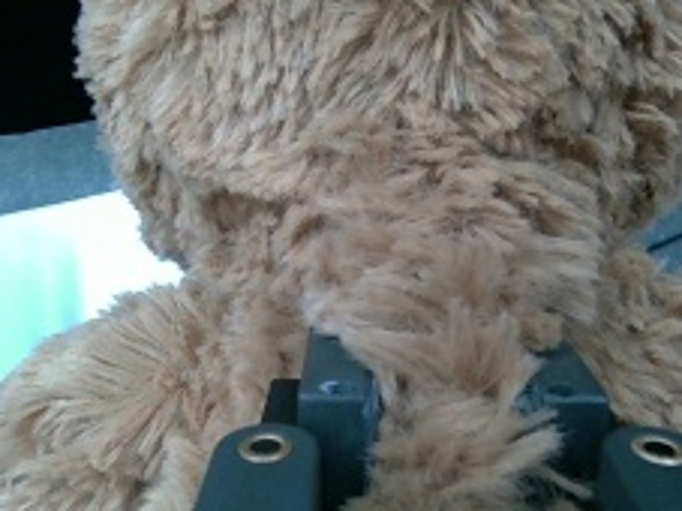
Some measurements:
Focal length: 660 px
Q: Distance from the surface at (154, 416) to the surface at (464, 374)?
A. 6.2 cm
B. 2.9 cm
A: A. 6.2 cm
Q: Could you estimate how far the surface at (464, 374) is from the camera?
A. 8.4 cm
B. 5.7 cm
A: A. 8.4 cm
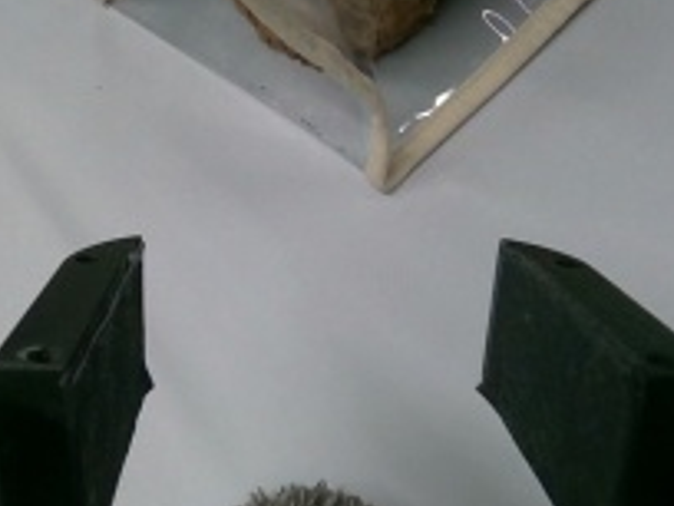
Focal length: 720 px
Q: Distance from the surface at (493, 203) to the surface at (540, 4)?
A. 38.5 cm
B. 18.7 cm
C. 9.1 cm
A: C. 9.1 cm
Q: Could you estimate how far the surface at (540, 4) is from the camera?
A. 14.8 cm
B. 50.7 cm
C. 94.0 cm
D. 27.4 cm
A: D. 27.4 cm
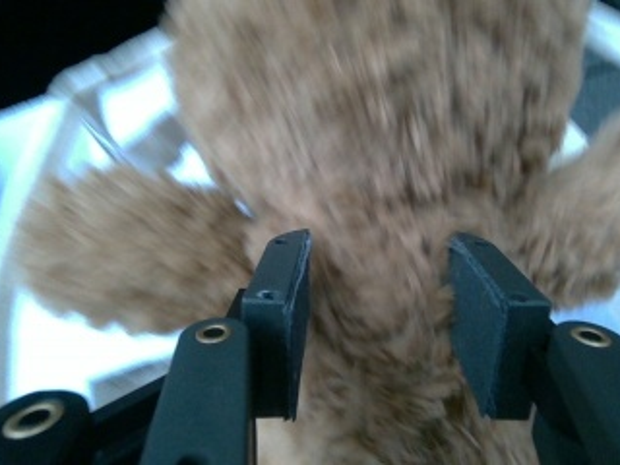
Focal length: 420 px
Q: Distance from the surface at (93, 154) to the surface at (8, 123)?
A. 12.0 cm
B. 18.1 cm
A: A. 12.0 cm
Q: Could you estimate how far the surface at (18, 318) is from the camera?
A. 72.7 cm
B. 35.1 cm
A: B. 35.1 cm
